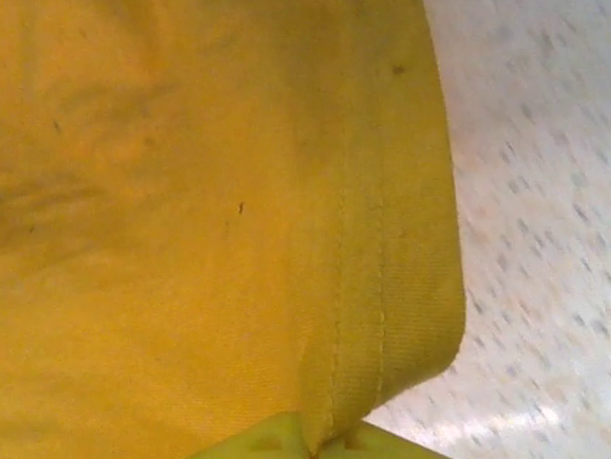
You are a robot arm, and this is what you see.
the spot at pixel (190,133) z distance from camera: 0.171 m
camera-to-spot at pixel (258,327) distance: 0.173 m
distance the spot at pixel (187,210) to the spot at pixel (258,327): 0.042 m
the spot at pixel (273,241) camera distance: 0.166 m
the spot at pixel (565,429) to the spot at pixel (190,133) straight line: 0.152 m
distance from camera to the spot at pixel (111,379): 0.186 m
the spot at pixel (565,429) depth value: 0.181 m
